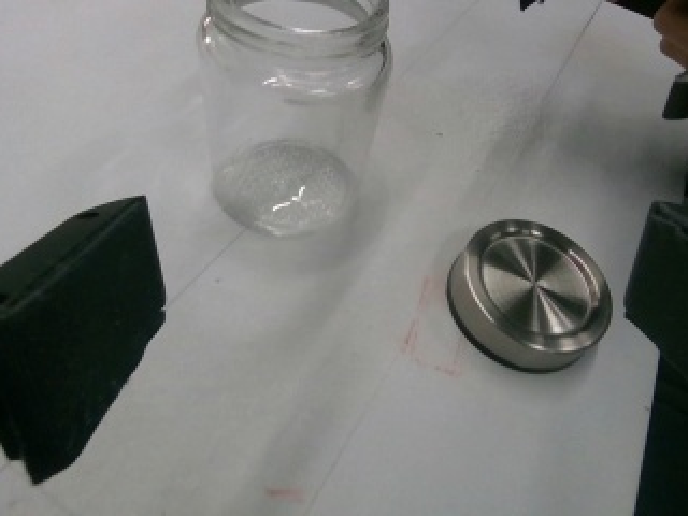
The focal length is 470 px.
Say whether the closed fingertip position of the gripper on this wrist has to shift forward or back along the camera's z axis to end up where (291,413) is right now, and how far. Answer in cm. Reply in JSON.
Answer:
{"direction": "forward", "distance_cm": 7.2}

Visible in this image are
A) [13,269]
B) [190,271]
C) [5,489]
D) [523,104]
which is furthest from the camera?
[523,104]

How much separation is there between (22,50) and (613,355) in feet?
1.192

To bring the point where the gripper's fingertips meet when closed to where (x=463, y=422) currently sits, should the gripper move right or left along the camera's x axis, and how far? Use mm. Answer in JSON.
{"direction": "right", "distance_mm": 39}

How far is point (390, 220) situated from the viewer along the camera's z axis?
24.5 centimetres

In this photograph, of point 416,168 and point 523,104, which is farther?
point 523,104

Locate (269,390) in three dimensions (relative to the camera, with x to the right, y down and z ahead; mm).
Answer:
(-29, 52, 184)

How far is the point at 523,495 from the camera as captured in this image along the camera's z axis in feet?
0.567

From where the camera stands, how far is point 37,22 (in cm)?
29.6

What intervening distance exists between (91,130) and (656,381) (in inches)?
12.20

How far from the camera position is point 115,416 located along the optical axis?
0.560 feet

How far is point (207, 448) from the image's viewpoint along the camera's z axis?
0.553 feet

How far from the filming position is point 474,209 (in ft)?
0.848

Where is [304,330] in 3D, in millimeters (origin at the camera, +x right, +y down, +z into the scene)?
(-17, 31, 201)

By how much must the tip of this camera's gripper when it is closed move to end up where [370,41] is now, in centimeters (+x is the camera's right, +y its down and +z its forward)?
(0.0, -7.6, 6.6)

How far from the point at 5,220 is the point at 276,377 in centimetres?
14.1

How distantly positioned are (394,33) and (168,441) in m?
0.317

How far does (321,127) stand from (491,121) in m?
0.165

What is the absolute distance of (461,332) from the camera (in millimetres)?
211

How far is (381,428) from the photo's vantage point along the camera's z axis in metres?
0.181

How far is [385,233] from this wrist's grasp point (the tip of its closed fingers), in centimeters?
13.3

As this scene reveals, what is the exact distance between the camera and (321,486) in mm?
166

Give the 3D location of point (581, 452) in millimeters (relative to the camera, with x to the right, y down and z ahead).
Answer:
(97, 80, 185)

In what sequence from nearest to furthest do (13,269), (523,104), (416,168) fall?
(13,269) → (416,168) → (523,104)

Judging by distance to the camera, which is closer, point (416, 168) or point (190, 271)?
point (190, 271)

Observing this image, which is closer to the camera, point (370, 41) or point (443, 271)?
point (370, 41)

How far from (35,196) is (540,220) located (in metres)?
0.259
